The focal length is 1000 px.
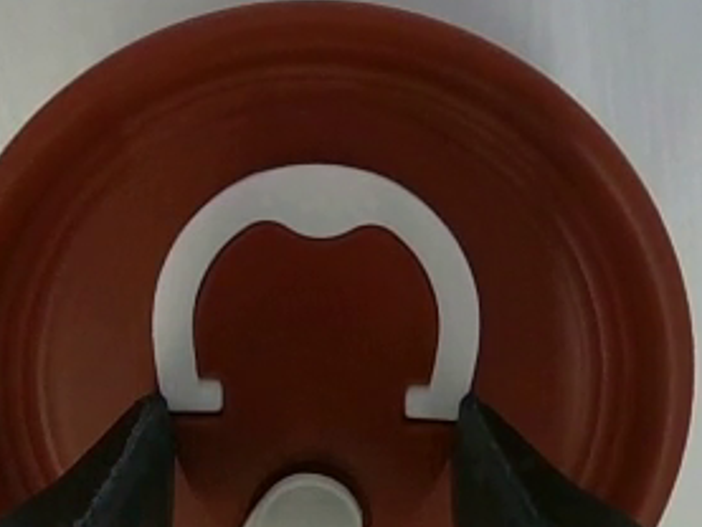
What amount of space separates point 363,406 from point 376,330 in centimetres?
1.2

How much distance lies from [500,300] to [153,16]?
0.091m

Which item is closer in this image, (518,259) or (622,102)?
(518,259)

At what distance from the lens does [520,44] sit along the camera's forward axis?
0.203m

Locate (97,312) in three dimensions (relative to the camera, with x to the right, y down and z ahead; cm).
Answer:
(-4.0, 0.8, 15.4)

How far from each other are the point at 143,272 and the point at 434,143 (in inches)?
1.90

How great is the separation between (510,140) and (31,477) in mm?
94

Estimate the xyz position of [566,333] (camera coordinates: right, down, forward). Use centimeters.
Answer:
(3.4, 1.1, 15.6)

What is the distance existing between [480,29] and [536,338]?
0.074m

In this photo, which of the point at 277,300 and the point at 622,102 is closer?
the point at 277,300

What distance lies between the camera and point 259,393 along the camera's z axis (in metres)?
0.152

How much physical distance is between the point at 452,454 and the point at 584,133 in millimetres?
51

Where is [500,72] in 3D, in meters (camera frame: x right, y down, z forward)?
(0.021, -0.027, 0.145)

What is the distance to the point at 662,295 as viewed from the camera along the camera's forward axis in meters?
0.154

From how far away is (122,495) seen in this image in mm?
105

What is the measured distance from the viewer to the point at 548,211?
0.499 feet

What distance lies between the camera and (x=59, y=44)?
194mm

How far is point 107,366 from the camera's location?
156mm

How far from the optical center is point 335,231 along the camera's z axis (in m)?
0.149

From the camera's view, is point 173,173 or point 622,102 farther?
point 622,102

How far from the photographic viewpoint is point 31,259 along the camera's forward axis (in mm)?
153
